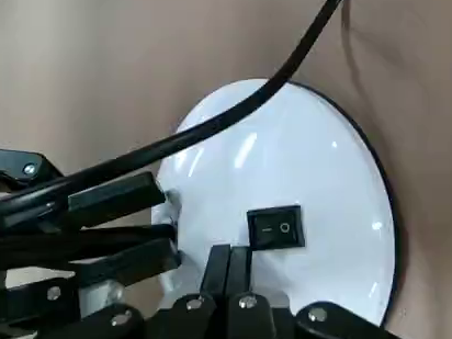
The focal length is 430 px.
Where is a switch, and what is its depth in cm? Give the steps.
Pixel: (277, 228)
Endpoints: (273, 207), (277, 248)
Span in the image = sqrt((277 - 273)^2 + (248 - 207)^2) = 41 px
Physical span: about 1.7 cm
Depth = focal length * physical span / span in the image = 430 * 1.7 / 41 = 17.8 cm
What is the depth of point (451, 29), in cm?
14.9
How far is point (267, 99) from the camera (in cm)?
17.3
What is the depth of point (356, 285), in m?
0.16
